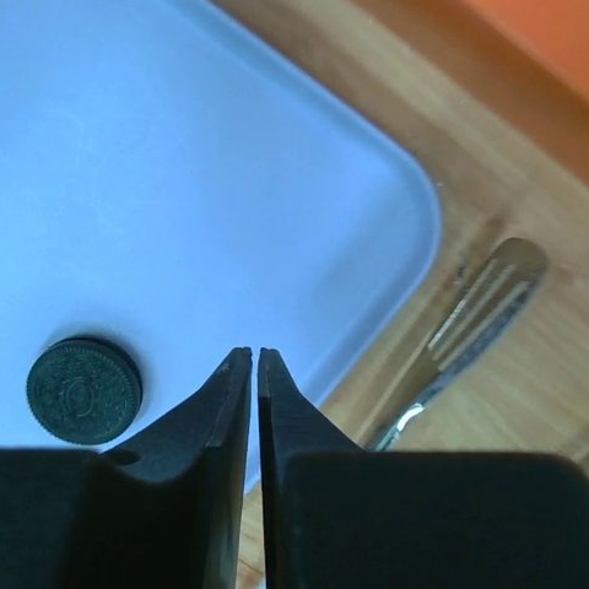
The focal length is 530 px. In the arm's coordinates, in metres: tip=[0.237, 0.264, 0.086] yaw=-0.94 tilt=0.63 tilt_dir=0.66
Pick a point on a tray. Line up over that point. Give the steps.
Tray: at (102, 177)
Going straight down, the gripper lands at: (265, 301)
Error right in the image ≈ -0.062 m
Error up in the image ≈ 0.049 m
Image right, in the arm's axes = (cos(yaw), sin(yaw)) = (cos(-0.94), sin(-0.94)) = (0.590, -0.808)
Image up, in the arm's axes = (-sin(yaw), cos(yaw)) = (0.808, 0.590)
Move = error right × image right + error up × image up = -0.062 × (0.590, -0.808) + 0.049 × (0.808, 0.590) = (0.003, 0.079) m
Target = tip + move = (0.237, 0.264) + (0.003, 0.079) = (0.240, 0.343) m
Length of the move = √(0.003² + 0.079²) = 0.079 m
Lined up before moving (within 0.02 m)? 0.079 ≥ 0.02, so no
